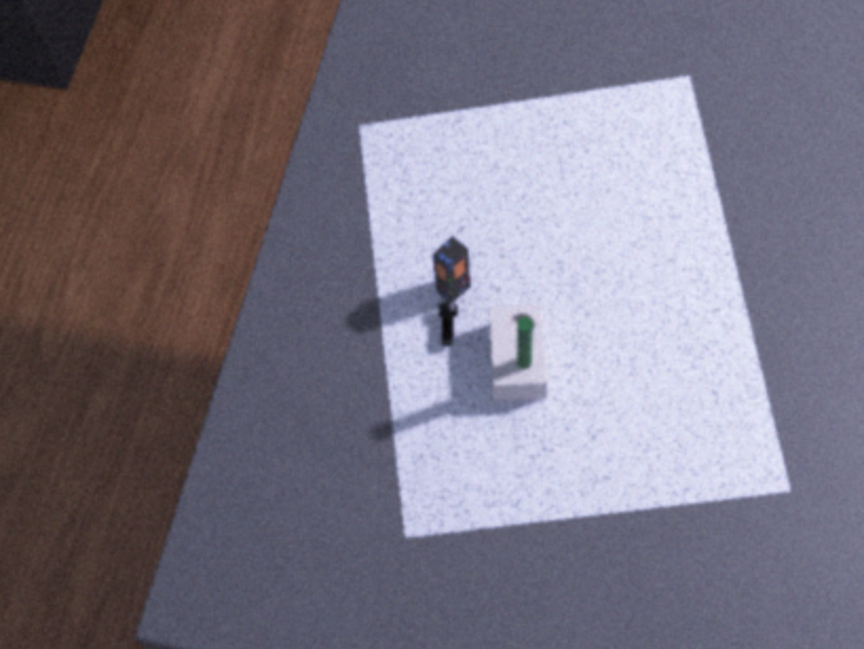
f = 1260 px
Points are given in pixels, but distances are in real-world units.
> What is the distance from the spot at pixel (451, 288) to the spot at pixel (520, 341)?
approx. 9.8 centimetres
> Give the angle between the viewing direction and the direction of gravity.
approx. 28 degrees
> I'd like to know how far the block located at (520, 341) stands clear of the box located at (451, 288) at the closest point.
approx. 3.3 centimetres
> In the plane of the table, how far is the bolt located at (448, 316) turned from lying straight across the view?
approx. 88 degrees
